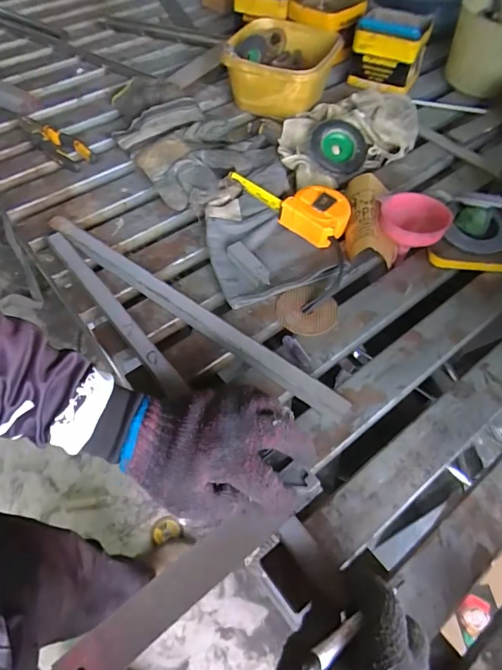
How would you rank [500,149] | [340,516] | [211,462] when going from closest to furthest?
[211,462] < [340,516] < [500,149]

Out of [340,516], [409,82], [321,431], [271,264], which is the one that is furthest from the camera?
[409,82]

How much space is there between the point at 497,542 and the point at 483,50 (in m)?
0.756

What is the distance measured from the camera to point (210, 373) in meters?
0.489

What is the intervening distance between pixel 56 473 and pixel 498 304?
1204 millimetres

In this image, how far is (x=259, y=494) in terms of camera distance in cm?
33.4

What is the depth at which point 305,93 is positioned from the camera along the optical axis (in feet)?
2.242

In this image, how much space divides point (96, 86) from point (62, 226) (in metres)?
0.396

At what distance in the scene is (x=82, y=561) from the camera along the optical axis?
699 millimetres

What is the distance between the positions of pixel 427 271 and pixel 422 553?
32.9 centimetres

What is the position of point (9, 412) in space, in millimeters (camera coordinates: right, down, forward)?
(-178, 57, 319)

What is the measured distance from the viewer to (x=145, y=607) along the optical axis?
33.4 centimetres

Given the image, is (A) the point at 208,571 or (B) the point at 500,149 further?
(B) the point at 500,149

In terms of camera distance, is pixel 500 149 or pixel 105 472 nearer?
pixel 500 149

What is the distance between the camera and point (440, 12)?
819 mm

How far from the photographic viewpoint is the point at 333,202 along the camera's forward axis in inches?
22.21

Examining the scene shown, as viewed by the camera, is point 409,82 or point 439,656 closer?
point 439,656

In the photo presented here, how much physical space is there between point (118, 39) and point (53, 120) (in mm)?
306

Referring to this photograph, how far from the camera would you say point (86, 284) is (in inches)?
20.53

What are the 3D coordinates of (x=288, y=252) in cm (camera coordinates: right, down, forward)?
(5.0, -10.9, 56.8)

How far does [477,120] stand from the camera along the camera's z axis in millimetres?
710

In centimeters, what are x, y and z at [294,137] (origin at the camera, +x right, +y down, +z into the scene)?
(6.6, -30.1, 66.1)

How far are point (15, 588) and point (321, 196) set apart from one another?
565mm
